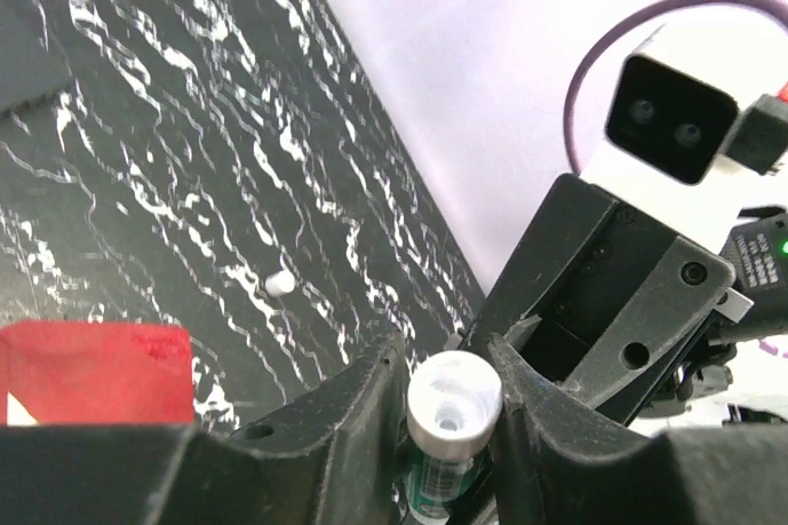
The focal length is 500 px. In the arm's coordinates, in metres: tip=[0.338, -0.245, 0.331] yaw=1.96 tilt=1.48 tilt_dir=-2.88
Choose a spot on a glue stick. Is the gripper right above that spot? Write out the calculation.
Glue stick: pixel (455, 383)
Spot straight below the gripper: (34, 456)
Gap right in the image ≈ -0.028 m (measured in the arm's xy plane; from this camera angle, the point appears right of the landing spot)
Gap up in the image ≈ -0.028 m (measured in the arm's xy plane; from this camera angle, the point appears above the landing spot)
Image right, in the arm's axes = (cos(yaw), sin(yaw)) = (cos(1.96), sin(1.96)) = (-0.379, 0.925)
Image up, in the arm's axes = (-sin(yaw), cos(yaw)) = (-0.925, -0.379)
Move = gap right × image right + gap up × image up = -0.028 × (-0.379, 0.925) + (-0.028) × (-0.925, -0.379) = (0.037, -0.015) m
Target = tip + move = (0.338, -0.245) + (0.037, -0.015) = (0.375, -0.260) m
Distance to move = √(0.037² + (-0.015)²) = 0.040 m
Lined up (within 0.02 m)? 0.040 ≥ 0.02, so no
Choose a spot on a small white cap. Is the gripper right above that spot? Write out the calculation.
Small white cap: pixel (280, 283)
Spot straight below the gripper: (34, 456)
Gap right in the image ≈ 0.140 m
Gap up in the image ≈ 0.189 m
Image right, in the arm's axes = (cos(yaw), sin(yaw)) = (cos(1.96), sin(1.96)) = (-0.379, 0.925)
Image up, in the arm's axes = (-sin(yaw), cos(yaw)) = (-0.925, -0.379)
Move = gap right × image right + gap up × image up = 0.140 × (-0.379, 0.925) + 0.189 × (-0.925, -0.379) = (-0.228, 0.058) m
Target = tip + move = (0.338, -0.245) + (-0.228, 0.058) = (0.110, -0.187) m
Distance to move = √((-0.228)² + 0.058²) = 0.235 m
Lined up (within 0.02 m)? 0.235 ≥ 0.02, so no
